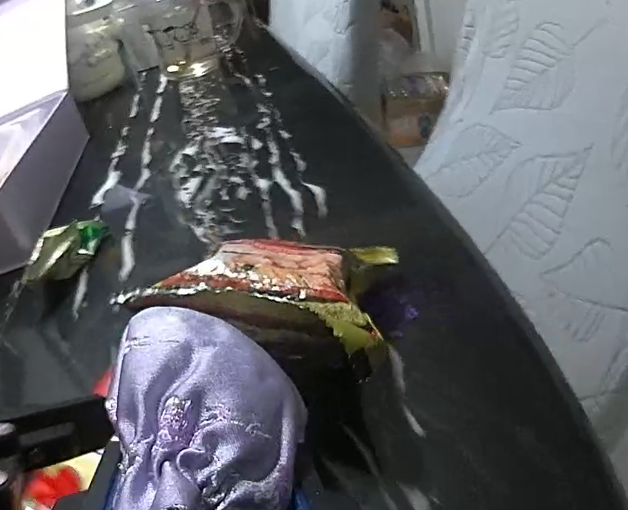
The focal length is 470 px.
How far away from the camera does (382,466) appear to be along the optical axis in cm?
15.1

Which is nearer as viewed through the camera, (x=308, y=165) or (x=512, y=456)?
(x=512, y=456)

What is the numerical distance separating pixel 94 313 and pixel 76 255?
0.052 m

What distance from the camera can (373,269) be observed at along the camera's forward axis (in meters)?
0.185

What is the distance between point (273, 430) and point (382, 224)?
0.171 metres

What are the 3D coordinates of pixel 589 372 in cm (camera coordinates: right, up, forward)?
(26.1, -9.3, 37.3)

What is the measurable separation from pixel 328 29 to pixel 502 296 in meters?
0.628

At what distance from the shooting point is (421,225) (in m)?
0.251

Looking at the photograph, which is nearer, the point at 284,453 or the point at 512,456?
the point at 284,453

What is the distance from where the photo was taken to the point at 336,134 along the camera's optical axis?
0.347m

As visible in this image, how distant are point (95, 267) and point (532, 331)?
0.240 m

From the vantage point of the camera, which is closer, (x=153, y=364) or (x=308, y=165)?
(x=153, y=364)

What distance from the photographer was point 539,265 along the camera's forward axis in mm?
434

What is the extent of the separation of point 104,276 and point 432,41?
2077 millimetres

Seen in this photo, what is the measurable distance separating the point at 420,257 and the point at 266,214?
95mm

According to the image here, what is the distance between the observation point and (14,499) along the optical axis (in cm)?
7.2

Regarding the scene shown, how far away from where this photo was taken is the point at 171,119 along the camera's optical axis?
1.418 ft

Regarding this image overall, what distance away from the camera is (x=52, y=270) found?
0.794 feet

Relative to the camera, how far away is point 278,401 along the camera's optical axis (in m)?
0.106

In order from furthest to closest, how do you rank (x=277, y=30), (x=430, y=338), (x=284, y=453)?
(x=277, y=30) → (x=430, y=338) → (x=284, y=453)

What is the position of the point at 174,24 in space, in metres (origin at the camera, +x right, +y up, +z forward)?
(-0.144, 0.272, 0.482)

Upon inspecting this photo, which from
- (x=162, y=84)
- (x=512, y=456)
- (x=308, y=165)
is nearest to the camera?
(x=512, y=456)

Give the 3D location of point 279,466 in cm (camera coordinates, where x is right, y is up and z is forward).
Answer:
(-0.6, -4.6, 9.6)
